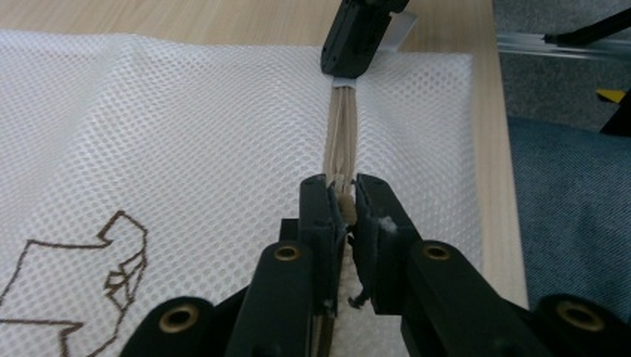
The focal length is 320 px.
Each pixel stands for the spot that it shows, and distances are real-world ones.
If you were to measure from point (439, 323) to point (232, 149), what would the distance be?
14.4 centimetres

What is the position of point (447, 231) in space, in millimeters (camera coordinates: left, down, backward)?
(-60, 24, -147)

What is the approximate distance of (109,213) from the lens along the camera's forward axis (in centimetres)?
16.0

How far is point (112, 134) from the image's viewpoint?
18.2 cm

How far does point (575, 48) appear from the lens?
111.8cm

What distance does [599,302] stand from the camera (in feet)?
0.644

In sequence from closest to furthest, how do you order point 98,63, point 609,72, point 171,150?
point 171,150
point 98,63
point 609,72

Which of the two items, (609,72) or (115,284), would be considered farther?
(609,72)

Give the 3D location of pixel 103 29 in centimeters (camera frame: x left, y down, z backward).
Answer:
(15.4, -10.9, -23.2)

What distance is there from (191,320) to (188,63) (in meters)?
0.189

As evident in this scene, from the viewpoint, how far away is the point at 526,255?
21.0 cm

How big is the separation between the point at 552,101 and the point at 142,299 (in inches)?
49.03

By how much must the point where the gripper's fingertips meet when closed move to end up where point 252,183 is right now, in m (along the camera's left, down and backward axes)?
(0.042, -0.005, -0.052)

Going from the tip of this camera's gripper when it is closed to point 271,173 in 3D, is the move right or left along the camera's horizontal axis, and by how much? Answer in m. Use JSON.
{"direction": "left", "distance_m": 0.032}

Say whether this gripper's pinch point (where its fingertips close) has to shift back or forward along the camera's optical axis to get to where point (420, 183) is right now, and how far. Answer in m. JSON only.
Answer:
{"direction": "forward", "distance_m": 0.044}

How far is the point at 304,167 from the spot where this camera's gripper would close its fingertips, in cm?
5.7

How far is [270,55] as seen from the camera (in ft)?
0.675

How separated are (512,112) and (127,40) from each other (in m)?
1.095

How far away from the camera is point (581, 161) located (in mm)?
207

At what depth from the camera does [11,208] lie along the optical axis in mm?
164

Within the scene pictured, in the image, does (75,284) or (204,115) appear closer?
(75,284)

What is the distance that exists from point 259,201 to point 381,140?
0.069 metres

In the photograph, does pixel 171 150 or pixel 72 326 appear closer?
pixel 72 326

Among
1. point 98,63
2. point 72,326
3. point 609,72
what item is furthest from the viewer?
point 609,72

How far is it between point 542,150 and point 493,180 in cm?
9.0

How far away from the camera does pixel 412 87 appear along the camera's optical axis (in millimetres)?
182

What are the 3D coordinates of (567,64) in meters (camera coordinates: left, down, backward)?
(-0.858, -0.389, -1.090)
